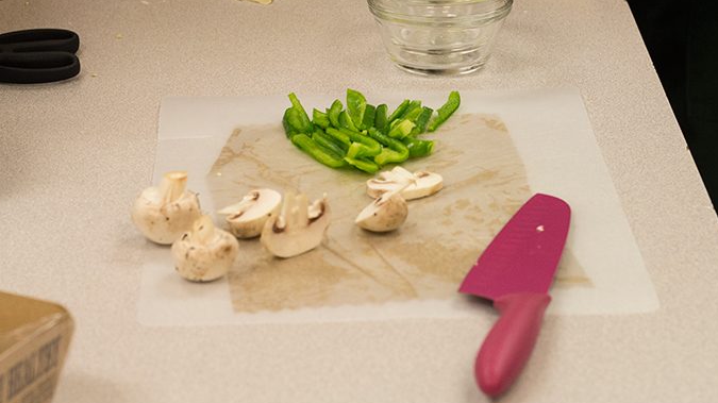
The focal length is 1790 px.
Input: What's your best estimate of how long the parchment paper located at 541,168 is?
Options: 0.23m | 0.37m
Output: 0.37m
Input: is the pink knife thinner than 0.032m across
Options: Yes | No
Output: No
Input: Tell me which of the small glass bowl located at 439,11 and the pink knife is more distant from the lens.
Options: the small glass bowl | the pink knife
Output: the small glass bowl
